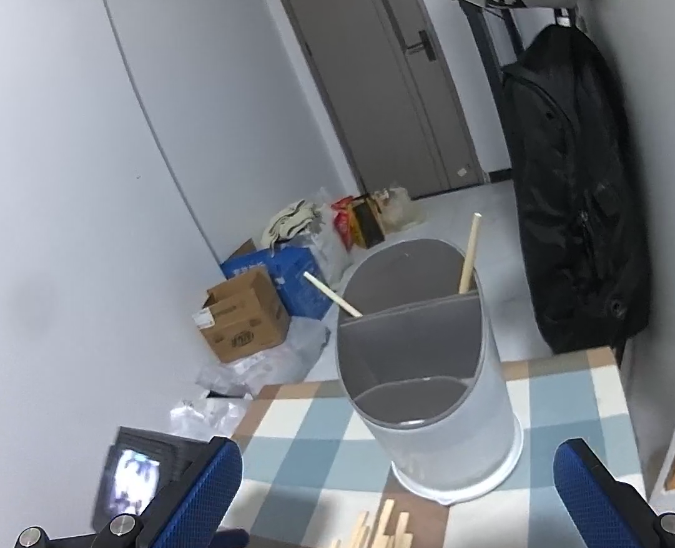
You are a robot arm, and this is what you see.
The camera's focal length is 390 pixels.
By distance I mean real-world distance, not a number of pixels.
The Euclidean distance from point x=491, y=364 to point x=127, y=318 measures 112.6cm.
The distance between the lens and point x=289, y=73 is 222.5cm.
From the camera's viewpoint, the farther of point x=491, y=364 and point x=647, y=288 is point x=647, y=288.
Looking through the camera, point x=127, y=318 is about 105.8cm away.
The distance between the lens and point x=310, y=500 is 31.1cm.
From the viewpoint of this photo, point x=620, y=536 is 4.9cm away.
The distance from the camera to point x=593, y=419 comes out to 24.9cm.
